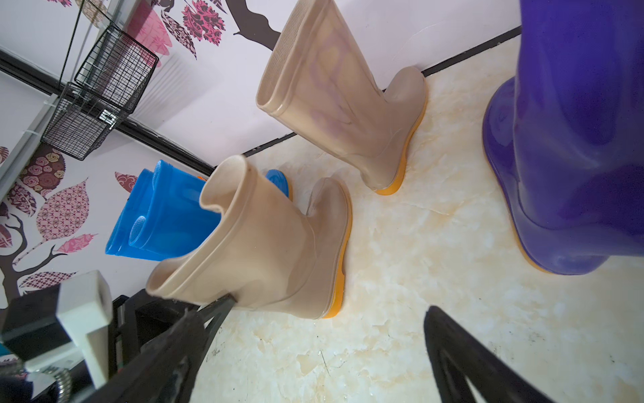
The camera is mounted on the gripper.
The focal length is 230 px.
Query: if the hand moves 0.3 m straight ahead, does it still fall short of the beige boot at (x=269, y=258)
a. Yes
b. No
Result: b.
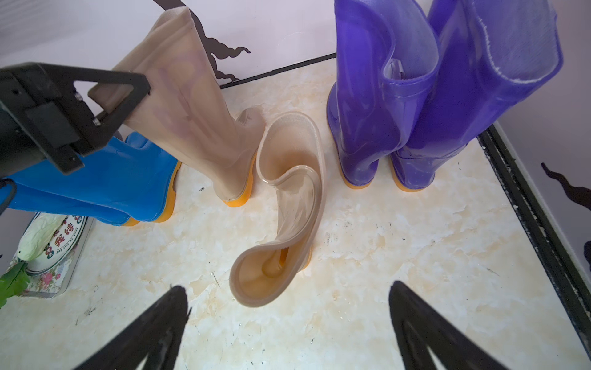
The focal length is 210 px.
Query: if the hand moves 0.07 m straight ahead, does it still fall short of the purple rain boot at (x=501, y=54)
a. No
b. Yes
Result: b.
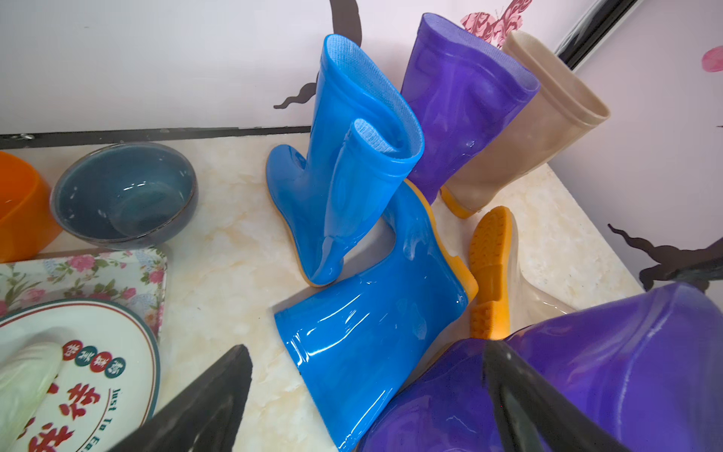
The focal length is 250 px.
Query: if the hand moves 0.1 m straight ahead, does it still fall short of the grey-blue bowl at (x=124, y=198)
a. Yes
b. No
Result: a.
